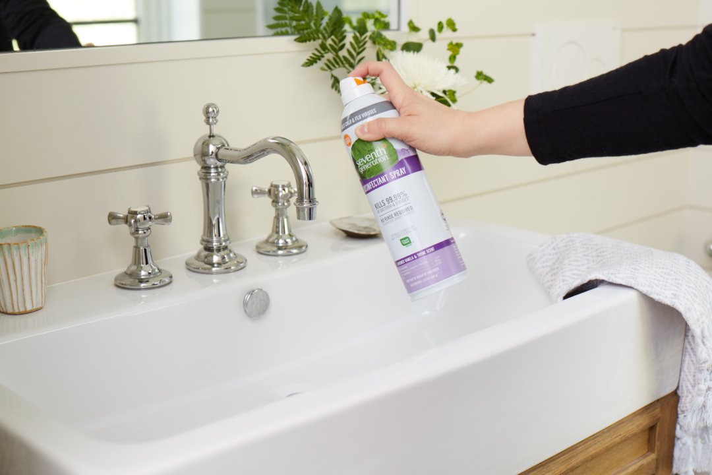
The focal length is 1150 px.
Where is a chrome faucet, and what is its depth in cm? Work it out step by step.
Location: (215, 191)
Edge pixels: (201, 271), (266, 137)
Size in the image = √((266 - 201)² + (271 - 137)²) = 149 px
Actual size ≈ 18.1 cm
Depth = focal length · actual size / size in the image = 1150 · 18.1 / 149 = 139.7 cm
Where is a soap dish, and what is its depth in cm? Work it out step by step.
Location: (356, 226)
Edge pixels: (329, 221), (380, 231)
Size in the image = √((380 - 329)² + (231 - 221)²) = 52 px
Actual size ≈ 7.1 cm
Depth = focal length · actual size / size in the image = 1150 · 7.1 / 52 = 157.0 cm
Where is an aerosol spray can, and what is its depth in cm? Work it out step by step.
Location: (399, 196)
Edge pixels: (346, 79), (442, 288)
Size in the image = √((442 - 346)² + (288 - 79)²) = 230 px
Actual size ≈ 24.9 cm
Depth = focal length · actual size / size in the image = 1150 · 24.9 / 230 = 124.5 cm
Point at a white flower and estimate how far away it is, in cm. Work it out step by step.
Location: (424, 73)
Edge pixels: (389, 61), (465, 84)
Size in the image = √((465 - 389)² + (84 - 61)²) = 79 px
Actual size ≈ 10.6 cm
Depth = focal length · actual size / size in the image = 1150 · 10.6 / 79 = 154.3 cm
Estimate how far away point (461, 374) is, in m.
1.13
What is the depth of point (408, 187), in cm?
124.6
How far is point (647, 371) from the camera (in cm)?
131.1
